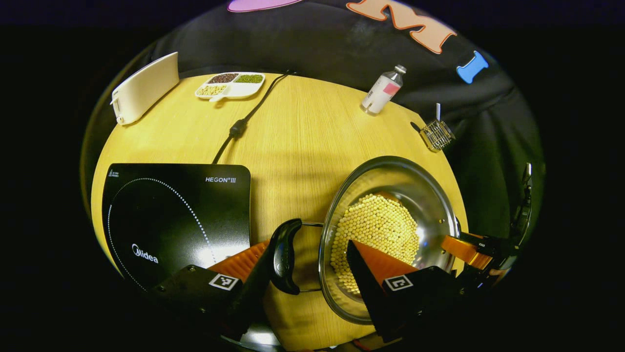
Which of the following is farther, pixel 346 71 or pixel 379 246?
pixel 346 71

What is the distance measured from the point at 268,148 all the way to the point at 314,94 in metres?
0.228

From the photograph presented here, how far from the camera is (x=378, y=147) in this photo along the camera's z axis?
29.7 centimetres

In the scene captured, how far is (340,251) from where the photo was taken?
167mm

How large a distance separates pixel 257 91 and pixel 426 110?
67.0cm

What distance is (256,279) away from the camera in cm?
7.9

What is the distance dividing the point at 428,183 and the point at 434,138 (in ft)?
0.989

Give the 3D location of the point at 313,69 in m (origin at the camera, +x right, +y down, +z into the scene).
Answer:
(0.004, -0.354, 0.345)

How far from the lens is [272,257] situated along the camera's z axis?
0.350ft

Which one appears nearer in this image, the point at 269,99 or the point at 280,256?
the point at 280,256

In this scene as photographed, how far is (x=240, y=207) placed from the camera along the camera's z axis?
0.128 meters

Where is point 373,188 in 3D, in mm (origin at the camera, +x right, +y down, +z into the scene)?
(86, 16, 204)

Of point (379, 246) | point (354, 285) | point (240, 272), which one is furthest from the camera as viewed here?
point (379, 246)

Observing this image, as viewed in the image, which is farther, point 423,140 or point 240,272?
point 423,140

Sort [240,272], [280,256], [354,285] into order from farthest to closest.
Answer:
[354,285], [280,256], [240,272]

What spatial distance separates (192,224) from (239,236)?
0.048m

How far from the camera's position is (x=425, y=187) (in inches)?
7.82

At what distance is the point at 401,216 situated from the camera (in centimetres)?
21.3

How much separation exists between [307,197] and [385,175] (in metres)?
0.107

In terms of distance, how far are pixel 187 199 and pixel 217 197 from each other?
0.034 metres

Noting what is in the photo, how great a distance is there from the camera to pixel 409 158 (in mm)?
322

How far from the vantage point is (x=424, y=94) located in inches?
16.32

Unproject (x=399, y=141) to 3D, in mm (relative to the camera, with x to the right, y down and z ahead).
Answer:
(224, -108, 344)
